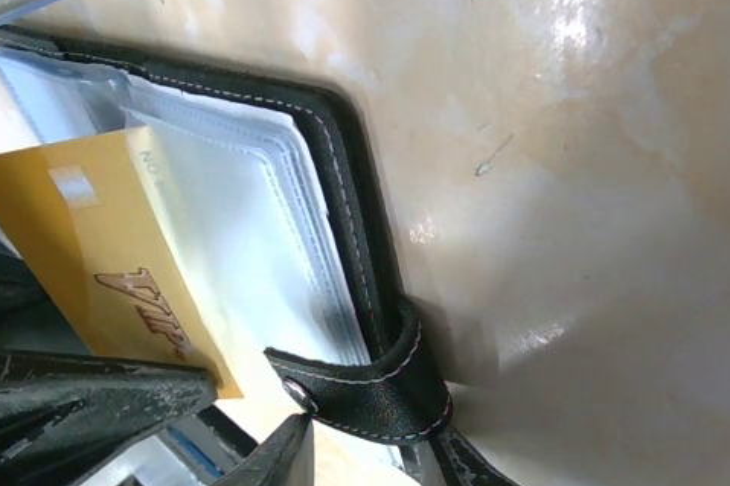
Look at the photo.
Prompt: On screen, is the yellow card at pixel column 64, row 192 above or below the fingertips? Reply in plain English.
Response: The yellow card at pixel column 64, row 192 appears above the fingertips in the photo.

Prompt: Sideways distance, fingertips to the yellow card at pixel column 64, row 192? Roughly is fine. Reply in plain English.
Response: In the left-right direction, the yellow card at pixel column 64, row 192 is displaced from the claw by 7 cm to the left.

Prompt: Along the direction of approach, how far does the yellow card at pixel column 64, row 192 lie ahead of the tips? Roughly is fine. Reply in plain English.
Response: The remaining forward travel before the fingers are even with the yellow card at pixel column 64, row 192 is 4 cm.

